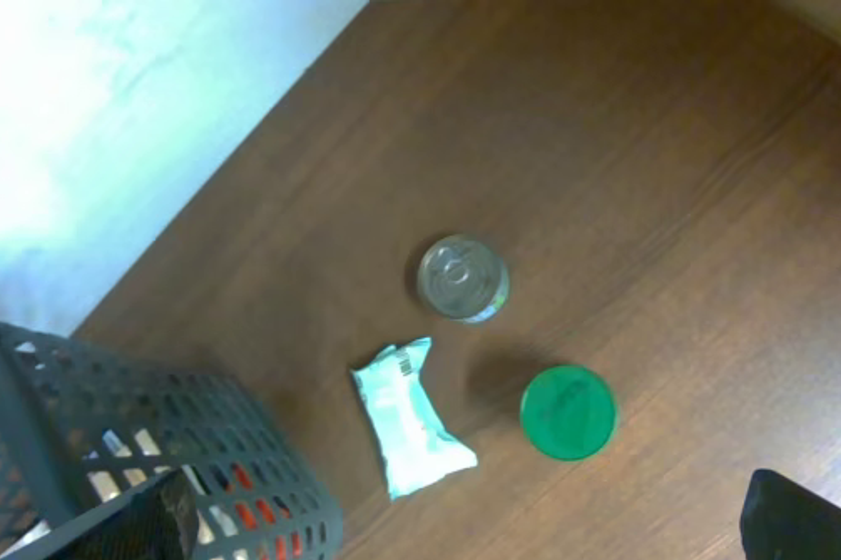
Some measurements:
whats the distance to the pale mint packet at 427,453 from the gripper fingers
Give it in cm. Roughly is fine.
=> 37 centimeters.
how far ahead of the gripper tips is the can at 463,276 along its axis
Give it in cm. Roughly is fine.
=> 36 centimeters.
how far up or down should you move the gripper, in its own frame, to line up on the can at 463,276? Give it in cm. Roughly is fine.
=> Down 11 centimeters.
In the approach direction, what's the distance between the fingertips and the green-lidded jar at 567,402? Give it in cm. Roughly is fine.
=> 24 centimeters.
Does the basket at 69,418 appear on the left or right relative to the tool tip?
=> Left.
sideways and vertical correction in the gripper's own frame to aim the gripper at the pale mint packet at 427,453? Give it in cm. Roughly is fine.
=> Left 4 centimeters; down 23 centimeters.
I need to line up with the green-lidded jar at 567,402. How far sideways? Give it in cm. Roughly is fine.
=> Right 6 centimeters.
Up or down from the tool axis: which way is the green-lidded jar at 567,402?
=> Down.
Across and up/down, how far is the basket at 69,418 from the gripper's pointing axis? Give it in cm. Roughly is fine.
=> Left 23 centimeters; down 12 centimeters.
